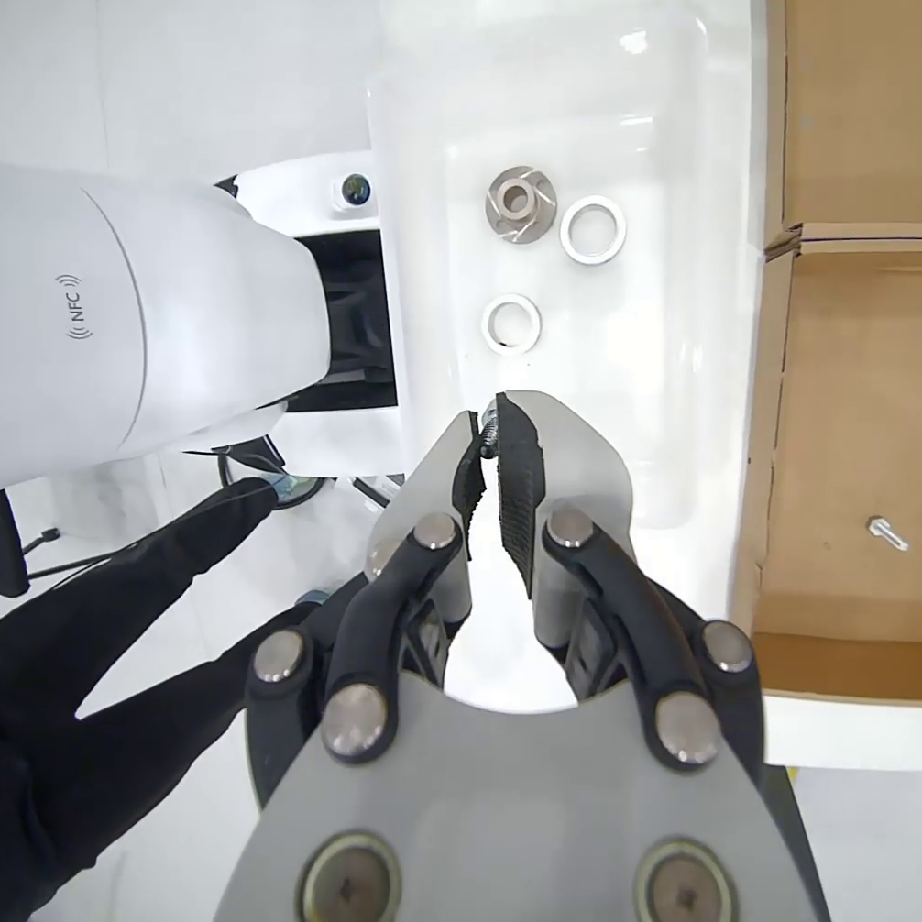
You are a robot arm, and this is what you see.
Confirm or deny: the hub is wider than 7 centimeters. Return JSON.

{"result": false}

